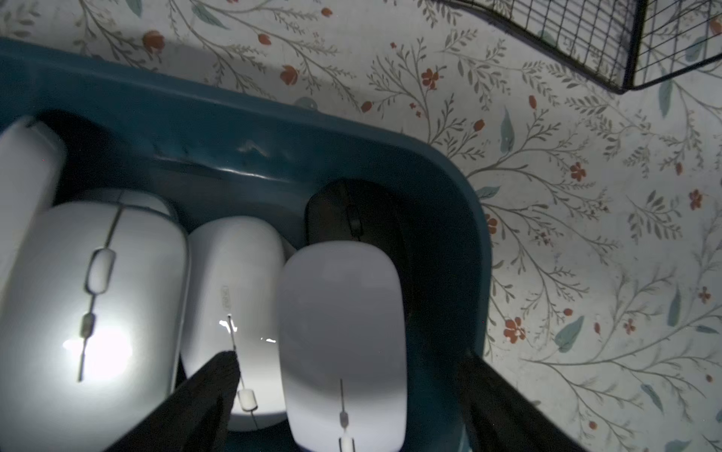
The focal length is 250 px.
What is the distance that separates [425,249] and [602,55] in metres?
0.234

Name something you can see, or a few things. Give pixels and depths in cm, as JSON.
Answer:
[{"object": "white mouse", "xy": [344, 313], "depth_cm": 11.2}, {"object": "teal storage box", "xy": [242, 129], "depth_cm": 11.4}]

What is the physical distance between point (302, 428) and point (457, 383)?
2.80 inches

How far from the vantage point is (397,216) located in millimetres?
159

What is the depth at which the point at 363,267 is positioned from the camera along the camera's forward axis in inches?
4.55

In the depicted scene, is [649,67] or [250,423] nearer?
[250,423]

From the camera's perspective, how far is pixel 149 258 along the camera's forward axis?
0.104 metres

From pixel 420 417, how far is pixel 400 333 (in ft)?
0.194

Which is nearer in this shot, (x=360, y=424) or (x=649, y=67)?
(x=360, y=424)

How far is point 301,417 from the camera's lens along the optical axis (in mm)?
113

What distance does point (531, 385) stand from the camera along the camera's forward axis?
0.195 m

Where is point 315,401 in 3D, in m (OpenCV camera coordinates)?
(-0.015, 0.073, 0.111)

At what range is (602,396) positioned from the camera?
0.207m

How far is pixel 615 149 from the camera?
218mm

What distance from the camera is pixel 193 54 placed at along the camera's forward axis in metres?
0.157

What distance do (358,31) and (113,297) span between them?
0.198 m

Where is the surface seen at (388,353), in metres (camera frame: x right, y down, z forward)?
(0.017, 0.055, 0.113)

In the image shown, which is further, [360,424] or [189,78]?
[189,78]
